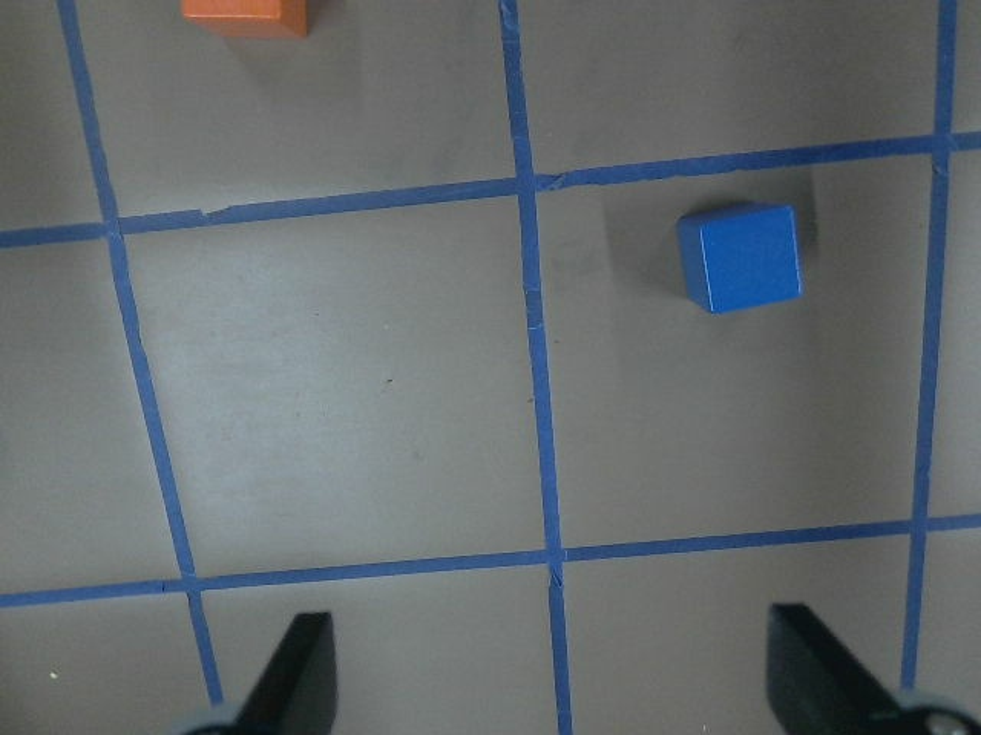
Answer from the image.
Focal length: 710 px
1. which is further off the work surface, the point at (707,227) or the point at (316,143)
point at (707,227)
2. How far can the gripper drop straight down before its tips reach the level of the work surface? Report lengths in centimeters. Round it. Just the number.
29
